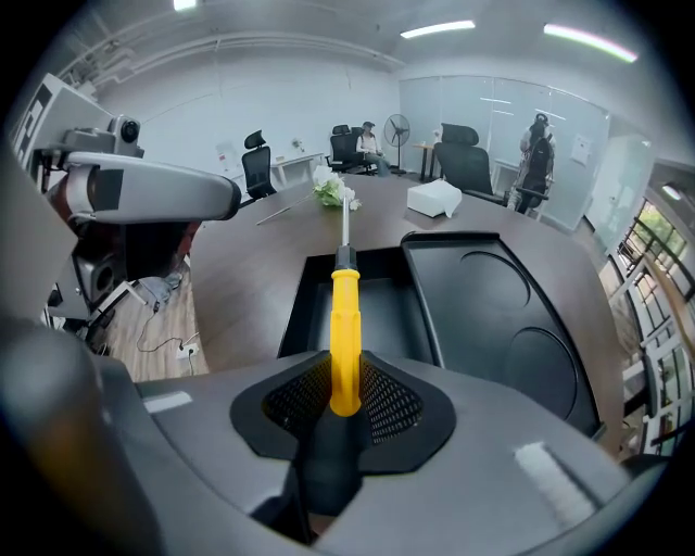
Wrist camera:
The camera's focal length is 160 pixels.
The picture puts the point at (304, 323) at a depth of 18 cm.
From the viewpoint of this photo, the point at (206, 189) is 6 cm away.
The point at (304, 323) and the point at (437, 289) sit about 14 cm from each other.
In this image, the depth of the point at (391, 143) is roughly 335 cm.
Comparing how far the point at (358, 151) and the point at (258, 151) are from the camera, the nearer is the point at (258, 151).
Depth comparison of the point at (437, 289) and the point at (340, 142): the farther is the point at (340, 142).
